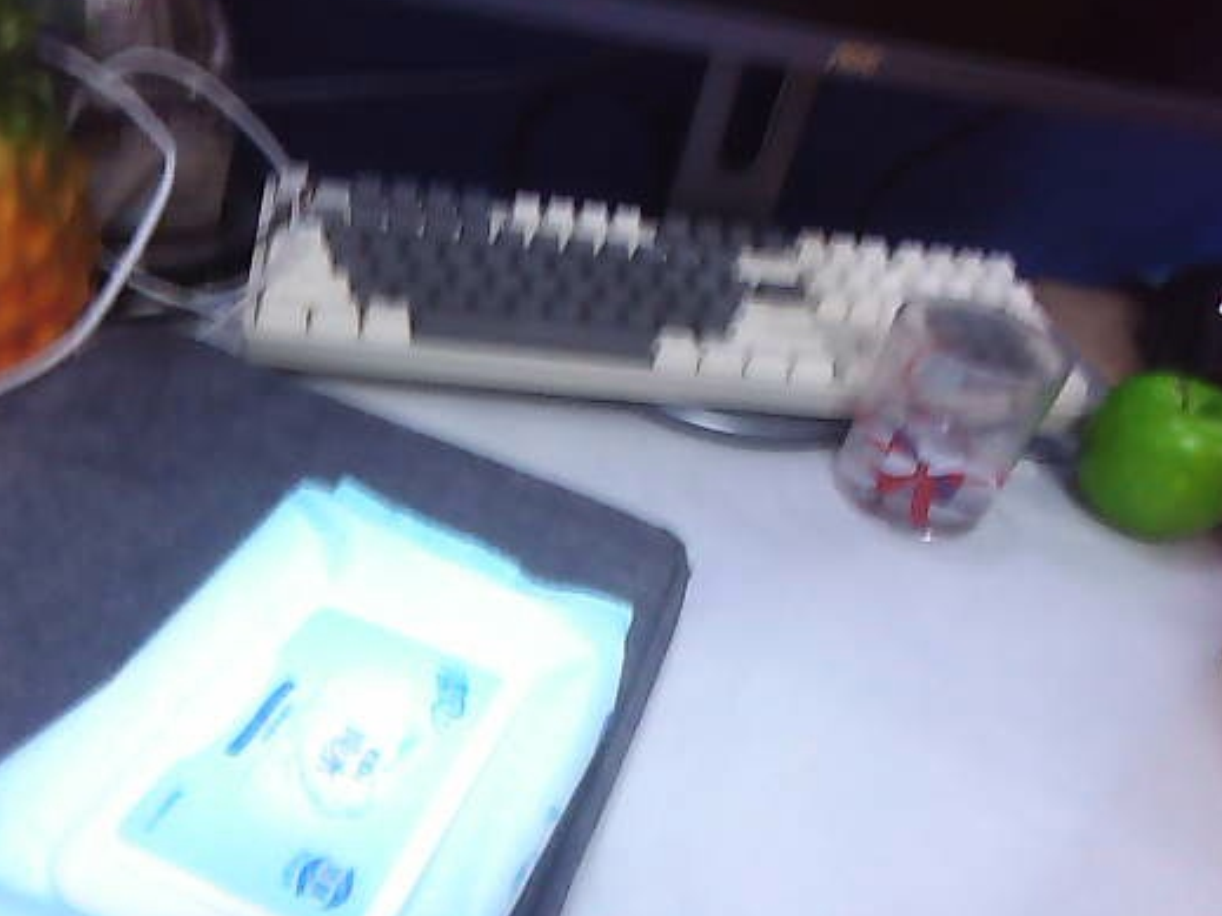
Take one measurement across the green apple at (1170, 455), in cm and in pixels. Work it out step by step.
Actual span ≈ 8.1 cm
Edge pixels: (1147, 538), (1192, 379)
Span in pixels = √((1192 − 1147)² + (538 − 379)²) = 165 px
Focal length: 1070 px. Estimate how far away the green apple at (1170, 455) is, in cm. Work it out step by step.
Distance = focal length × actual span / span in pixels = 1070 × 8.1 / 165 = 52.5 cm
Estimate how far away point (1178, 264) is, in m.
0.719
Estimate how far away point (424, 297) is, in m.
0.517
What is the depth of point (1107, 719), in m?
0.431
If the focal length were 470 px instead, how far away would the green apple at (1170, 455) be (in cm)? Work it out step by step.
Distance = focal length × actual span / span in pixels = 470 × 8.1 / 165 = 23.1 cm
